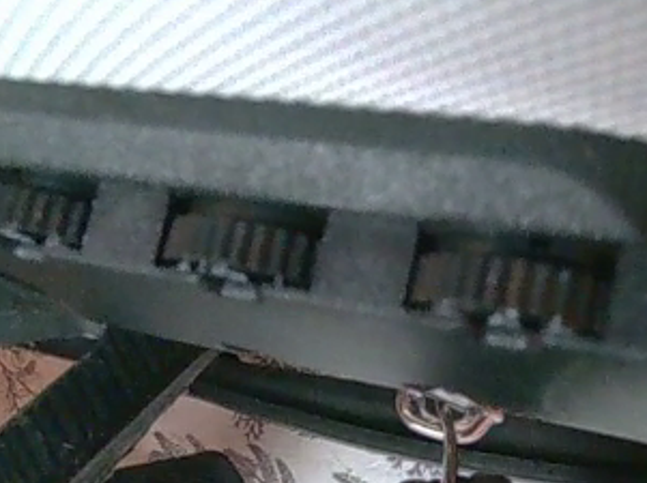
Is pixel column 114, row 402 nearer than 43 millimeters to the camera or not? (yes/no)
No
Let me know the depth of pixel column 177, row 381. [mm] No need to be exact.
Approx. 107 millimeters
Camera distance of pixel column 46, row 247 in mm? No need to be exact.
Approx. 67 millimeters
Please tell me whether pixel column 237, row 256 or pixel column 97, row 366 is farther from the camera.
Pixel column 97, row 366
Is the camera closer to pixel column 52, row 374 than to pixel column 196, row 241? (yes/no)
No
Pixel column 52, row 374 to pixel column 46, row 247, how far in mm? No need to be exact.
Approx. 196 millimeters
